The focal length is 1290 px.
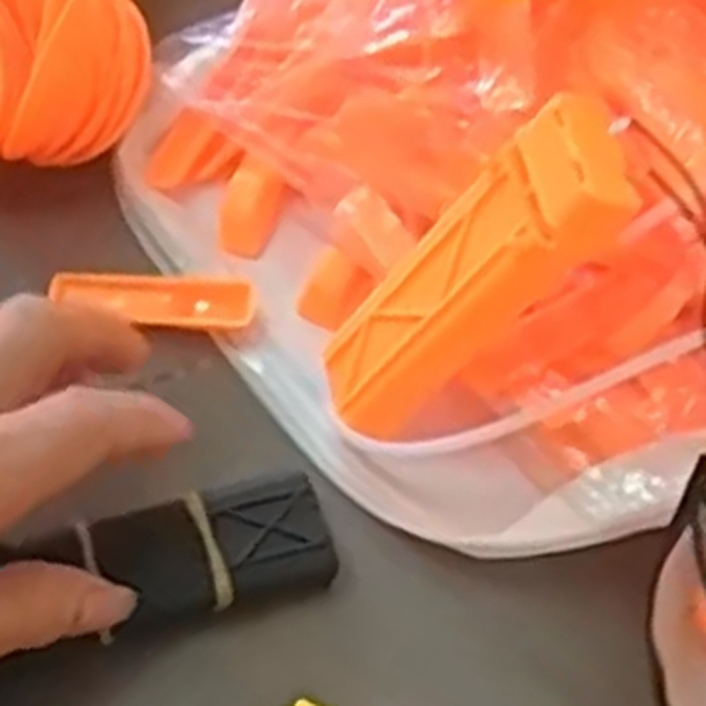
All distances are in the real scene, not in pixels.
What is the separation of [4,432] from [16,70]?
0.447 ft

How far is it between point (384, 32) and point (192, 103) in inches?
2.89

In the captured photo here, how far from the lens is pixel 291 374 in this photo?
0.390 m

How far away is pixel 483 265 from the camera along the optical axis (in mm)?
326

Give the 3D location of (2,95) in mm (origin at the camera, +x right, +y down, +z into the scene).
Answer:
(-100, -73, 369)

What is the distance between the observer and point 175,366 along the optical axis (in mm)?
389

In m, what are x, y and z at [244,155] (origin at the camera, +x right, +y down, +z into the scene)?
(-0.035, -0.061, 0.412)

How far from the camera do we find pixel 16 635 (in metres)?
0.289

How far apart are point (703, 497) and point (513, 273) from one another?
0.069 metres

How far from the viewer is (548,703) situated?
0.362 m

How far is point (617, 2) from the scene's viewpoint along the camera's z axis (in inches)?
13.82

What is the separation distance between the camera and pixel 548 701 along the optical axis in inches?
14.25

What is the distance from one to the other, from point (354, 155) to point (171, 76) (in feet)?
0.213

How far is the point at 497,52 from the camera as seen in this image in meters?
0.361

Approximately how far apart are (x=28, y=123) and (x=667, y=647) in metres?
0.230

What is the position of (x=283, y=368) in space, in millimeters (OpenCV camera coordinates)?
(-21, 5, 391)

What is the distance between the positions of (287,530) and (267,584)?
15mm

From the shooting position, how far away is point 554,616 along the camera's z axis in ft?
1.197
